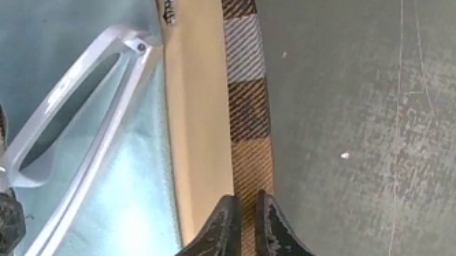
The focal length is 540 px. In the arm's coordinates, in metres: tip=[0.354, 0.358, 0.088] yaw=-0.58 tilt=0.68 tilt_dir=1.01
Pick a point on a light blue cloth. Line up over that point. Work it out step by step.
Light blue cloth: pixel (123, 233)
Going straight down, the gripper lands at: (254, 150)
Error right in the picture ~ -0.047 m
Error up in the picture ~ -0.026 m
Picture right, in the arm's axes = (cos(yaw), sin(yaw)) = (cos(-0.58), sin(-0.58)) = (0.836, -0.548)
Picture up, in the arm's axes = (-sin(yaw), cos(yaw)) = (0.548, 0.836)
Move = error right * picture right + error up * picture up = -0.047 * (0.836, -0.548) + (-0.026) * (0.548, 0.836) = (-0.054, 0.004) m
Goal = tip + move = (0.354, 0.358) + (-0.054, 0.004) = (0.300, 0.362) m
Length of the move = sqrt((-0.054)**2 + 0.004**2) = 0.054 m
Lined up to begin with (within 0.02 m)? 0.054 >= 0.02, so no
